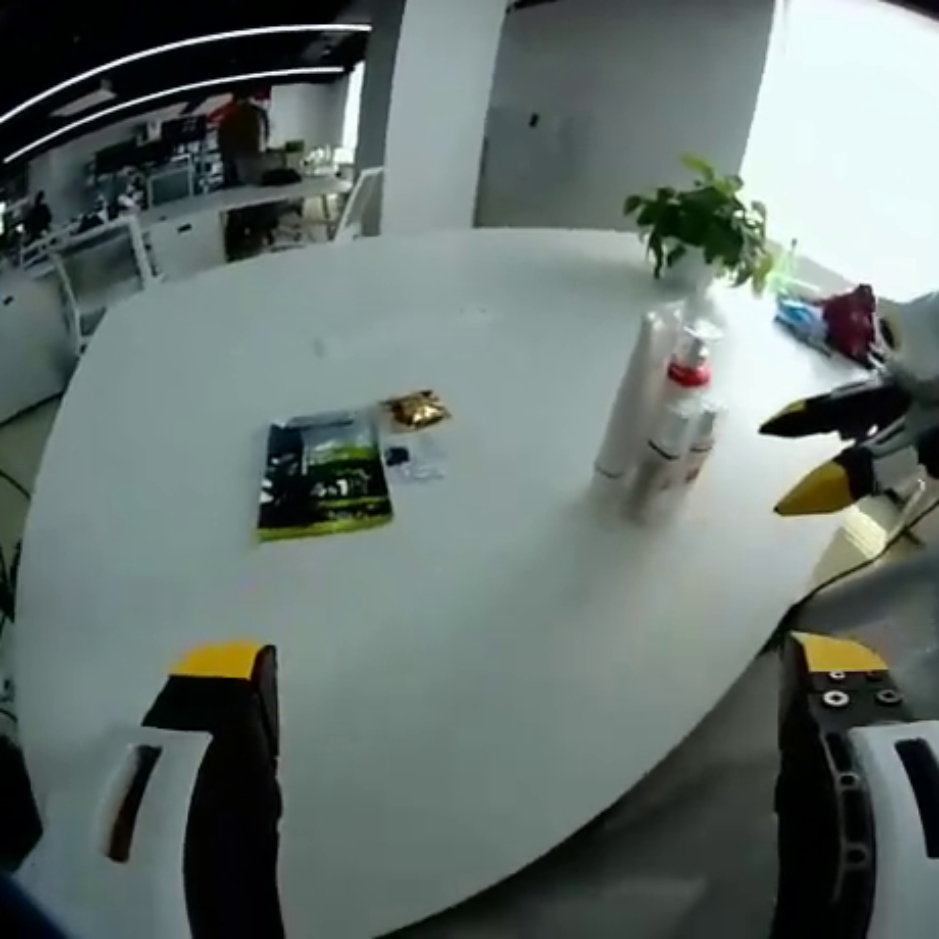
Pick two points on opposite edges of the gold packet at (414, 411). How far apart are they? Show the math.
Real size ≈ 5.8 cm
Endpoints: (389, 418), (441, 404)
Apparent size = √((441 - 389)² + (418 - 404)²) = 54 px
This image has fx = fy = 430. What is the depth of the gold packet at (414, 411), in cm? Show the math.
Depth = focal length × real size / apparent size = 430 × 5.8 / 54 = 46.2 cm
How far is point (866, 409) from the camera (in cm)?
24.0
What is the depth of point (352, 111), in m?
3.975
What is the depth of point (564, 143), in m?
2.629
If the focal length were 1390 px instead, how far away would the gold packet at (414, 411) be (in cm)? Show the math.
Depth = focal length × real size / apparent size = 1390 × 5.8 / 54 = 149.3 cm
